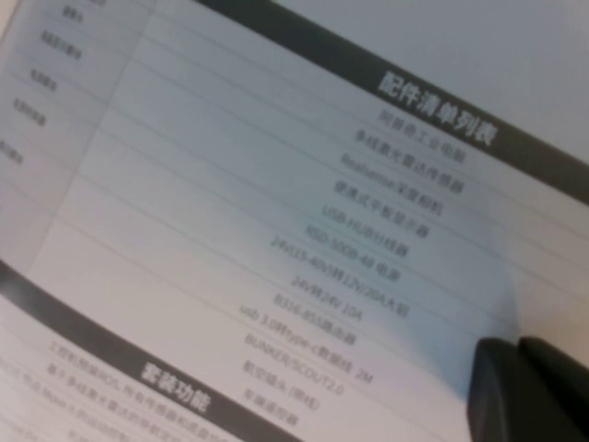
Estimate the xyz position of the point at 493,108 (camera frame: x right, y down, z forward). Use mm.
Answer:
(42, -26, 118)

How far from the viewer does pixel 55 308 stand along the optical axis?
0.14 m

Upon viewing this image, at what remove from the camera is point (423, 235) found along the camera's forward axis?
0.12 m

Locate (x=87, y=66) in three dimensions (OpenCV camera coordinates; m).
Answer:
(-0.047, -0.039, 0.131)

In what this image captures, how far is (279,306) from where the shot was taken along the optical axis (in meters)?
0.13

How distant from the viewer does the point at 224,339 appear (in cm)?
12.8

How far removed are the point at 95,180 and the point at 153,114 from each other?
0.02 metres

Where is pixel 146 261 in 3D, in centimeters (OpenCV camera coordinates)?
(-3.4, 0.6, 13.0)

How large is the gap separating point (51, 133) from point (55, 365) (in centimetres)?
5.5

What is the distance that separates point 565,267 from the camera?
0.384 feet

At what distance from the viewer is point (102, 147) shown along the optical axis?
5.14 inches

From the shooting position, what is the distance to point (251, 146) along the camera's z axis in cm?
12.5

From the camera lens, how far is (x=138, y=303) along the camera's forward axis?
0.13 meters

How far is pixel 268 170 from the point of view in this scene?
0.12m

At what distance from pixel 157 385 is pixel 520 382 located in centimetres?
8.0

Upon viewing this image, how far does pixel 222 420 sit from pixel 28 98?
88mm

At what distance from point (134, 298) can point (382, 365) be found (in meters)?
0.06

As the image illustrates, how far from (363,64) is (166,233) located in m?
0.06
